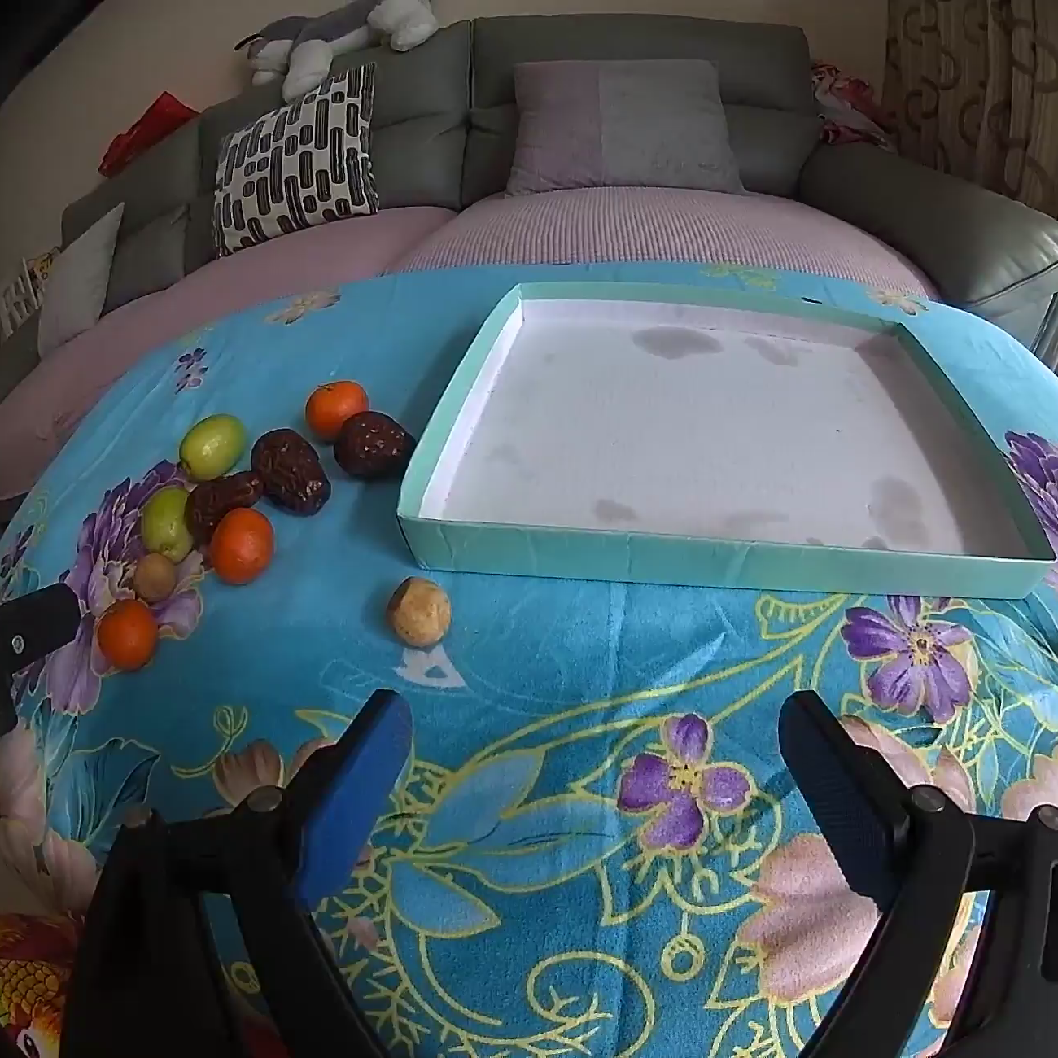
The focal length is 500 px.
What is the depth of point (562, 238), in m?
0.491
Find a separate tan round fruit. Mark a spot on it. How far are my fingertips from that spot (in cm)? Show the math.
Where the fingertips would meet: at (596, 697), depth: about 12.9 cm
Separate tan round fruit: at (420, 604), depth: about 16.7 cm
Ahead = object depth - fingertip depth = 16.7 - 12.9 = 3.8 cm
Right of the fingertips: about -6.1 cm
Down from the fingertips: about -2.1 cm
Straight-line distance = sqrt(ahead^2 + right^2 + down^2) = sqrt(3.8^2 + (-6.1)^2 + (-2.1)^2) = 7.5 cm
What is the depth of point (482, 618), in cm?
18.5
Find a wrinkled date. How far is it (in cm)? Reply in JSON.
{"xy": [289, 465], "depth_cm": 21.3}
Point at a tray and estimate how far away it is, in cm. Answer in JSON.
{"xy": [614, 431], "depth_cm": 24.9}
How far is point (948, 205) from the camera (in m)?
0.444
